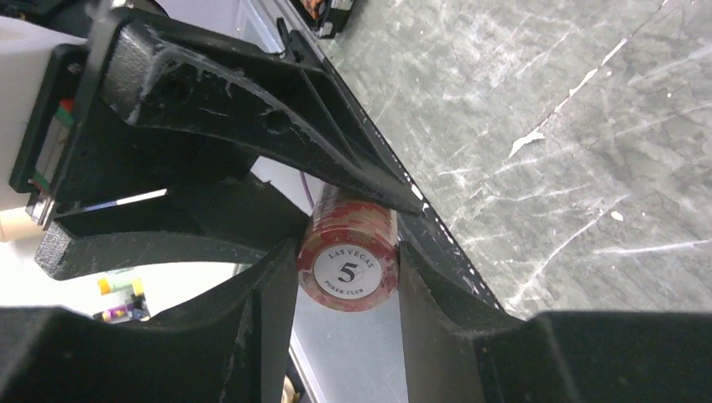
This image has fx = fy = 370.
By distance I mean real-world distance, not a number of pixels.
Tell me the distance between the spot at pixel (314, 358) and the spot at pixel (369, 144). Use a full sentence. Measured point to point, the spot at pixel (314, 358) and the spot at pixel (369, 144) are 630 mm apart.
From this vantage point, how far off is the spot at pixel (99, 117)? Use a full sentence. The spot at pixel (99, 117) sits 98 mm from the camera.
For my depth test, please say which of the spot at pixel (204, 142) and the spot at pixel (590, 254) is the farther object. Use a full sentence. Comparing the spot at pixel (590, 254) and the spot at pixel (204, 142), the more distant object is the spot at pixel (590, 254).
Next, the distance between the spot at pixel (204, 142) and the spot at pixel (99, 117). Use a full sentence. The 3D distance between the spot at pixel (204, 142) and the spot at pixel (99, 117) comes to 45 mm.
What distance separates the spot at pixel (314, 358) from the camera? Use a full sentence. From the viewpoint of this photo, the spot at pixel (314, 358) is 699 mm away.
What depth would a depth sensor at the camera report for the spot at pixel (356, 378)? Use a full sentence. The spot at pixel (356, 378) sits 584 mm from the camera.
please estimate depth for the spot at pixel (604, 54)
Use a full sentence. In camera coordinates, the spot at pixel (604, 54) has a depth of 239 mm.
